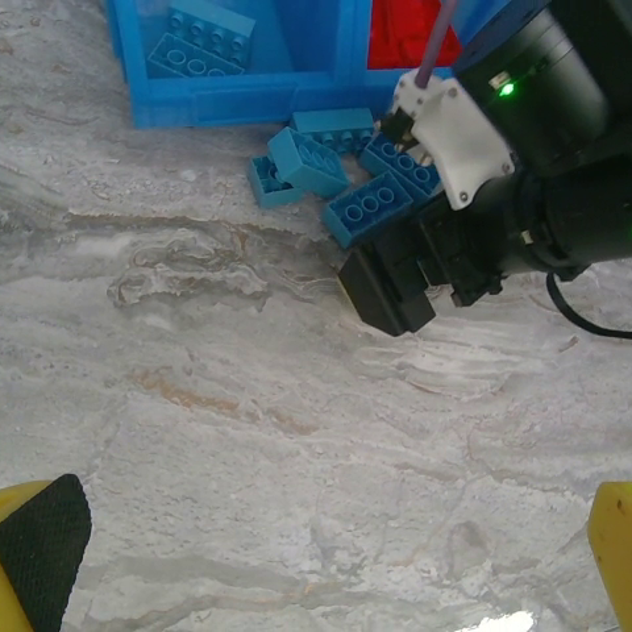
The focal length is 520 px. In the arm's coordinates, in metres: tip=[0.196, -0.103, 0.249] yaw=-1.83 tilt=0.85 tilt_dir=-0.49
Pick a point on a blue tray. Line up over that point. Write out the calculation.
Blue tray: at (310, 45)
Spot straight below the gripper: (235, 516)
Error right in the picture ≈ 0.029 m
Error up in the picture ≈ 0.335 m
Picture right, in the arm's axes = (cos(yaw), sin(yaw)) = (cos(-1.83), sin(-1.83)) = (-0.256, -0.967)
Picture up, in the arm's axes = (-sin(yaw), cos(yaw)) = (0.967, -0.256)
Move = error right × picture right + error up × picture up = 0.029 × (-0.256, -0.967) + 0.335 × (0.967, -0.256) = (0.317, -0.114) m
Target = tip + move = (0.196, -0.103) + (0.317, -0.114) = (0.513, -0.217) m
Length of the move = √(0.317² + (-0.114)²) = 0.337 m
Lined up already (within 0.02 m)? 0.337 ≥ 0.02, so no
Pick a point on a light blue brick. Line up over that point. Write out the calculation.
Light blue brick: at (360, 213)
Spot straight below the gripper: (235, 516)
Error right in the picture ≈ 0.074 m
Error up in the picture ≈ 0.207 m
Picture right, in the arm's axes = (cos(yaw), sin(yaw)) = (cos(-1.83), sin(-1.83)) = (-0.256, -0.967)
Picture up, in the arm's axes = (-sin(yaw), cos(yaw)) = (0.967, -0.256)
Move = error right × picture right + error up × picture up = 0.074 × (-0.256, -0.967) + 0.207 × (0.967, -0.256) = (0.181, -0.125) m
Target = tip + move = (0.196, -0.103) + (0.181, -0.125) = (0.377, -0.228) m
Length of the move = √(0.181² + (-0.125)²) = 0.220 m
Lined up already (within 0.02 m)? 0.220 ≥ 0.02, so no
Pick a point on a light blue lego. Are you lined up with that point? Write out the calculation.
Light blue lego: at (310, 165)
Spot straight below the gripper: (235, 516)
Error right in the picture ≈ 0.032 m
Error up in the picture ≈ 0.227 m
Picture right, in the arm's axes = (cos(yaw), sin(yaw)) = (cos(-1.83), sin(-1.83)) = (-0.256, -0.967)
Picture up, in the arm's axes = (-sin(yaw), cos(yaw)) = (0.967, -0.256)
Move = error right × picture right + error up × picture up = 0.032 × (-0.256, -0.967) + 0.227 × (0.967, -0.256) = (0.211, -0.089) m
Target = tip + move = (0.196, -0.103) + (0.211, -0.089) = (0.407, -0.192) m
Length of the move = √(0.211² + (-0.089)²) = 0.229 m
Lined up (within 0.02 m)? 0.229 ≥ 0.02, so no
